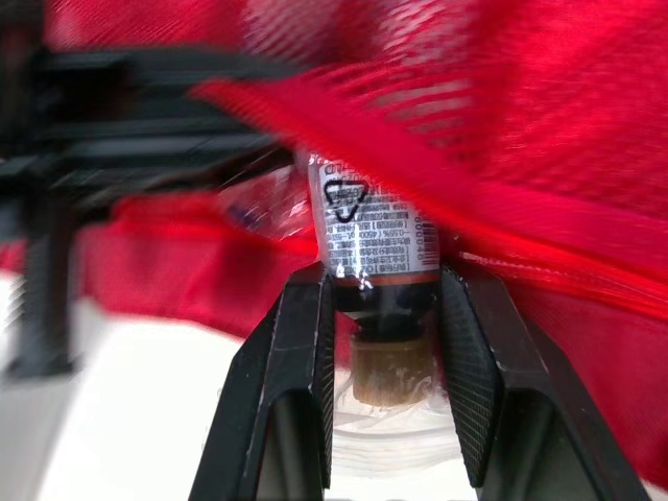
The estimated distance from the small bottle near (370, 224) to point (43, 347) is 8.7cm.
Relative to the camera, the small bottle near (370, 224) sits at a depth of 8.3cm.
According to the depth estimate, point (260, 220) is 12.7cm from the camera.
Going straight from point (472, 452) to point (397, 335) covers 2.6cm.
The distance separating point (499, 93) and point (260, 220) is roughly 7.6cm.
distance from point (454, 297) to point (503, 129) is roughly 3.7cm
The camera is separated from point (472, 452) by 6.7cm.
